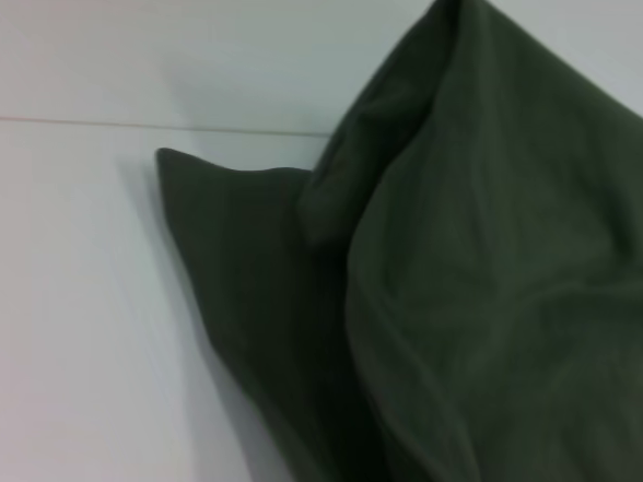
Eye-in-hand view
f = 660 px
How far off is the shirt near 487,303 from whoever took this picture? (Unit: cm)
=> The distance between the lens and the shirt near 487,303 is 32.9 cm.
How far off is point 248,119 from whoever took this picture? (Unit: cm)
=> The distance between the lens and point 248,119 is 37.2 cm.
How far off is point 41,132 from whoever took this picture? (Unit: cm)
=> The distance between the lens and point 41,132 is 30.9 cm.
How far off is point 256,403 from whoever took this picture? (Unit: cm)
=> The distance between the lens and point 256,403 is 24.7 cm.
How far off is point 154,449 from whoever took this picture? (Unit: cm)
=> The distance between the lens and point 154,449 is 21.9 cm.
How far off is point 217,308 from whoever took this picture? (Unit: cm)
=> The distance between the lens and point 217,308 is 27.1 cm.
